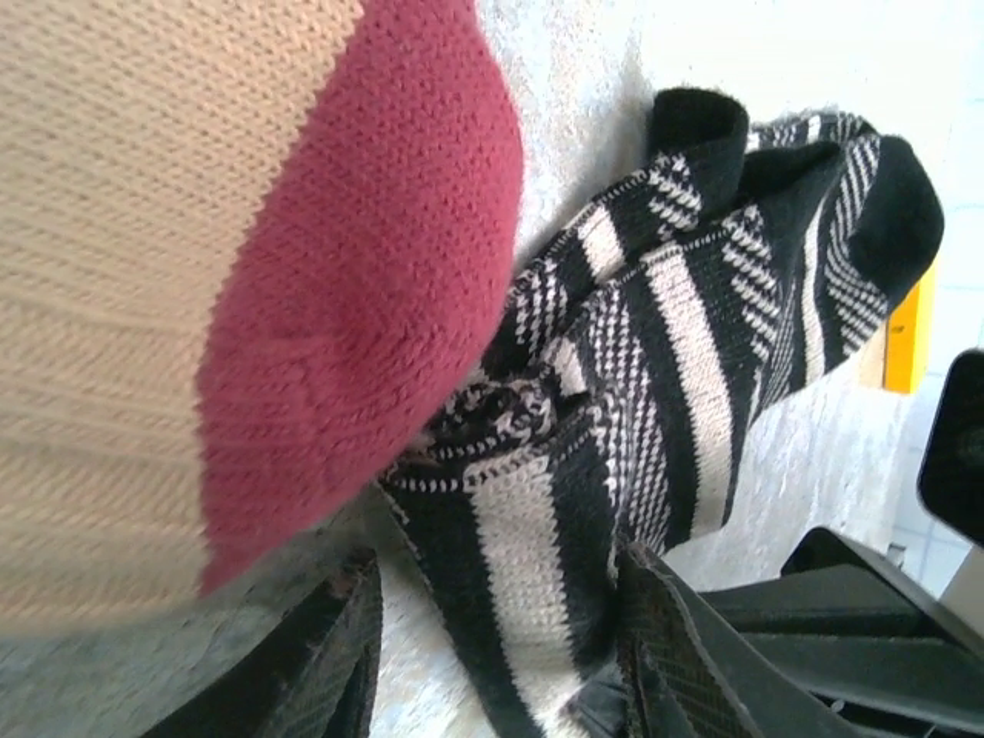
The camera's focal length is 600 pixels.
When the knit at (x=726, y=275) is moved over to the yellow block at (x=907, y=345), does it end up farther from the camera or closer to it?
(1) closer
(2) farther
2
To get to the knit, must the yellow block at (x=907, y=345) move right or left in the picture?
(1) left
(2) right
1
